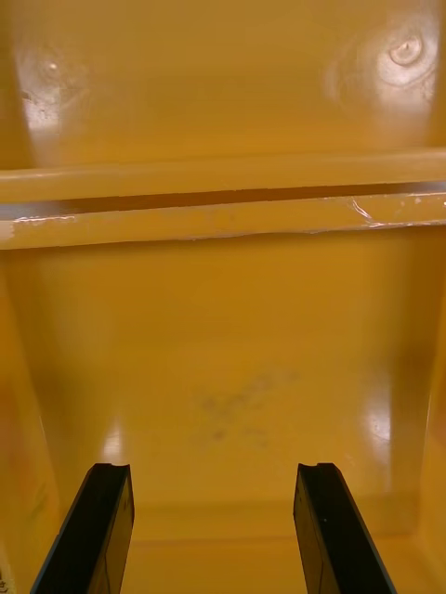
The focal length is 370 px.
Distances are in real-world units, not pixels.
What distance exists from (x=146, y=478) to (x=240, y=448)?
81 mm

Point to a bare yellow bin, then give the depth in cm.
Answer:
(231, 352), 26.5 cm

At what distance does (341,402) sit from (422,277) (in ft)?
0.353

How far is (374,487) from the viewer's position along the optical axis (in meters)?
0.298

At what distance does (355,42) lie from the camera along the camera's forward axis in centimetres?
20.9

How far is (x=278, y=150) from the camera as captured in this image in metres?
0.226

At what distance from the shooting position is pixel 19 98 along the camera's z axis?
21.9cm

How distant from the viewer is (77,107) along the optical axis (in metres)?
0.221

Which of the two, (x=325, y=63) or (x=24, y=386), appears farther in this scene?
(x=24, y=386)

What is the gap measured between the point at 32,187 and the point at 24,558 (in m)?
0.257

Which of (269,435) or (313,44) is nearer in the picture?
(313,44)

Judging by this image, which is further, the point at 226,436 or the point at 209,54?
the point at 226,436

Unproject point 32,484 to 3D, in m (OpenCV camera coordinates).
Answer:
(-0.137, 0.142, 0.274)

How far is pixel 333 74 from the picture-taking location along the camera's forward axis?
21.4 centimetres

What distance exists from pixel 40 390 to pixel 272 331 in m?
0.179

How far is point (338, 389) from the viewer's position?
10.74 inches

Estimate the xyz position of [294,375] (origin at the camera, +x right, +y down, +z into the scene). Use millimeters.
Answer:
(58, 58, 270)

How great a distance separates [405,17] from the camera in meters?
0.206
